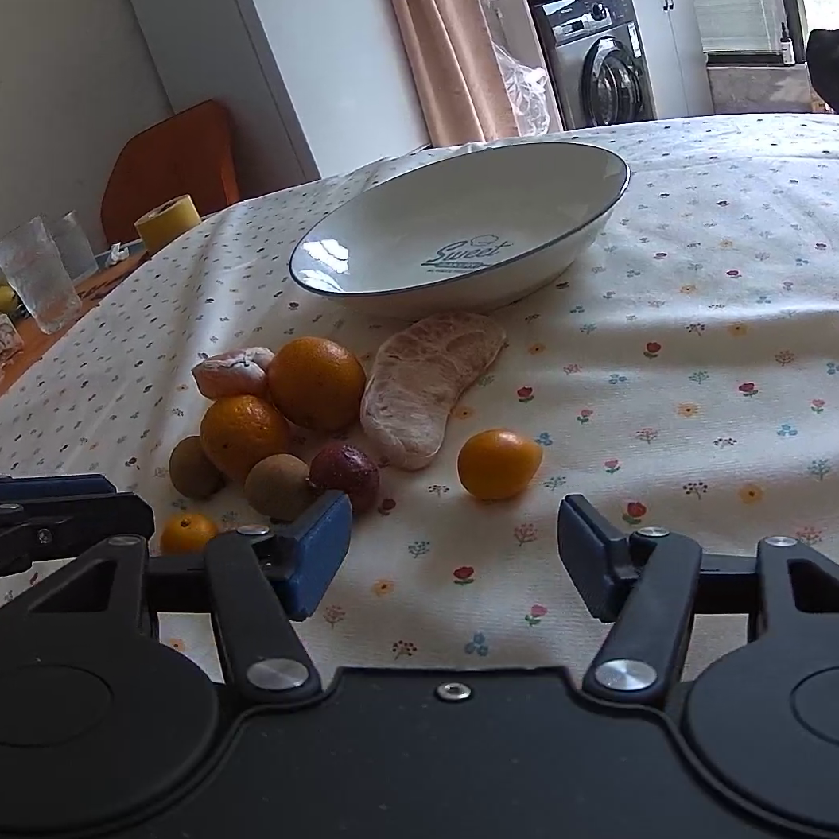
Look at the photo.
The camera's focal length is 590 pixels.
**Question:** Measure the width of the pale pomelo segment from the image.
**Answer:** 0.040 m

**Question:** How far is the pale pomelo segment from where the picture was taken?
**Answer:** 0.240 m

